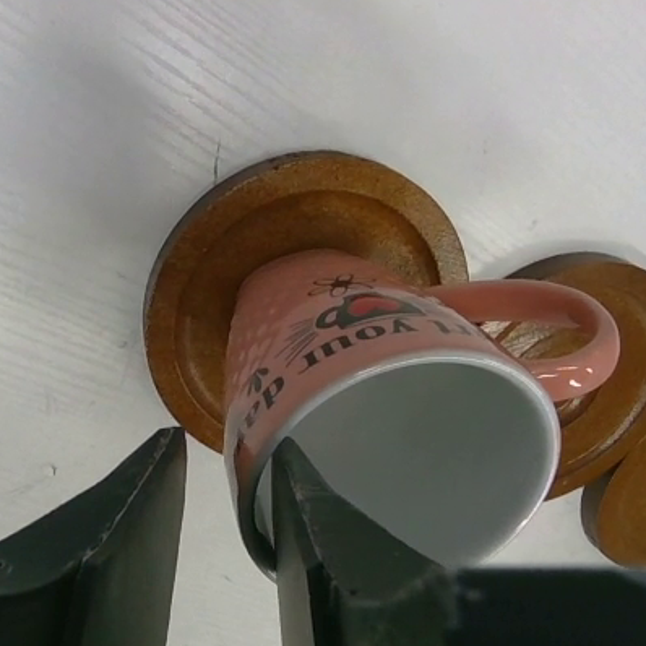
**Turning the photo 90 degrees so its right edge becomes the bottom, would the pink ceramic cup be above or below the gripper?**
below

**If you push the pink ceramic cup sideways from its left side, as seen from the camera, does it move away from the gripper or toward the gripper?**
away from the gripper

